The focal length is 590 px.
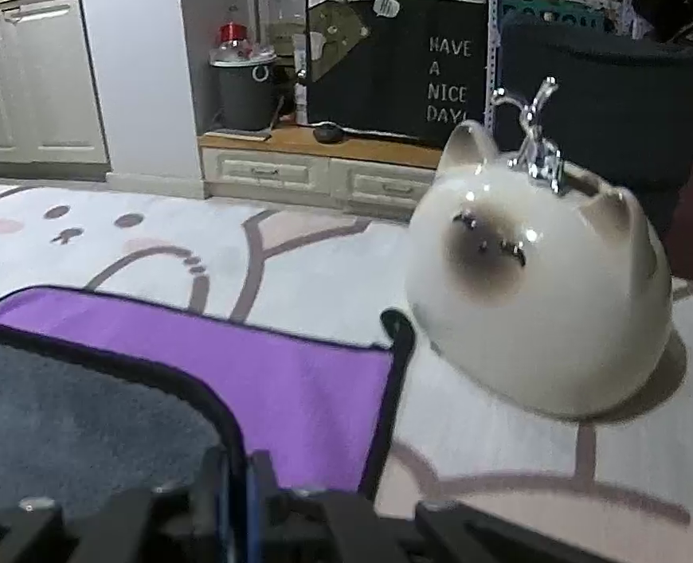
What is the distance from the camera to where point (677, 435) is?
0.292m

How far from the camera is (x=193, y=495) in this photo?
0.321ft

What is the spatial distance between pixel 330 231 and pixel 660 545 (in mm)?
328

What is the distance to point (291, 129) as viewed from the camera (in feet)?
7.070

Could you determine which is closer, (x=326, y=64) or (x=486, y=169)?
(x=486, y=169)

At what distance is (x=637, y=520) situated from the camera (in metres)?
0.248

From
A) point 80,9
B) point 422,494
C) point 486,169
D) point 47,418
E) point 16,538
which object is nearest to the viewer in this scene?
point 16,538

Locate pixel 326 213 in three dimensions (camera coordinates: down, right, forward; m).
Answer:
(-0.249, -0.068, 2.156)

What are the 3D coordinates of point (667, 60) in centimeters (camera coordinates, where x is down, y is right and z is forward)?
(-37.8, 56.1, 85.6)

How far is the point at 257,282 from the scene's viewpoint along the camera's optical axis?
0.406 meters

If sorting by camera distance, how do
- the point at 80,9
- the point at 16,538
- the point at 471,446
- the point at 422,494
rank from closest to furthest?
the point at 16,538 < the point at 422,494 < the point at 471,446 < the point at 80,9

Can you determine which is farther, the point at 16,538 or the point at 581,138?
the point at 581,138

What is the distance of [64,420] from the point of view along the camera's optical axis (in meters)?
0.162

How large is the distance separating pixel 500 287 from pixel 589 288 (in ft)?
0.150

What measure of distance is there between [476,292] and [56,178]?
2.598 metres

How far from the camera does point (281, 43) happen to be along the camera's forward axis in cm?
216.6

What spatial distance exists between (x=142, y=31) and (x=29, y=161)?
95.9 centimetres

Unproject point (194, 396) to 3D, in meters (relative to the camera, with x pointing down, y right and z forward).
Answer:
(0.032, -0.041, 0.157)

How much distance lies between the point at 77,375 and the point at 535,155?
0.250 m

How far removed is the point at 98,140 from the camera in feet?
7.453

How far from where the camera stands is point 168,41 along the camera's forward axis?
1930mm

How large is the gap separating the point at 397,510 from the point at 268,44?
6.888 feet

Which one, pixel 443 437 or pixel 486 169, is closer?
pixel 443 437
